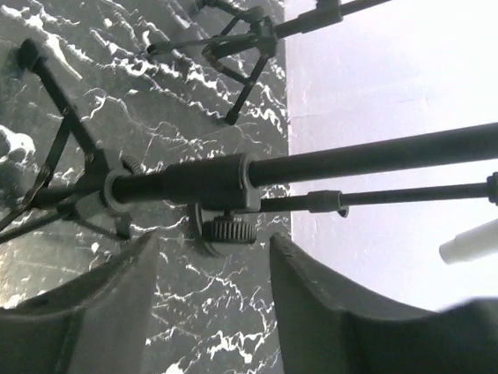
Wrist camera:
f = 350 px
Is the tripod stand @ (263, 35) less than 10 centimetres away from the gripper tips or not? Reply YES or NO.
NO

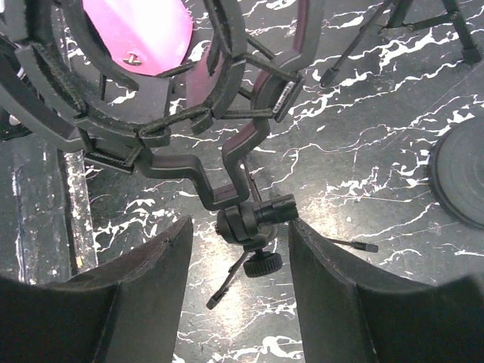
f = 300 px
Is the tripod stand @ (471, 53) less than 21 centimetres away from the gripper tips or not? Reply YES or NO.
NO

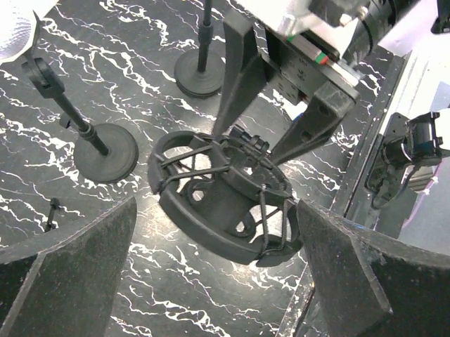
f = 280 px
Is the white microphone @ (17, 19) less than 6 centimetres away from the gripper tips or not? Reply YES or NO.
NO

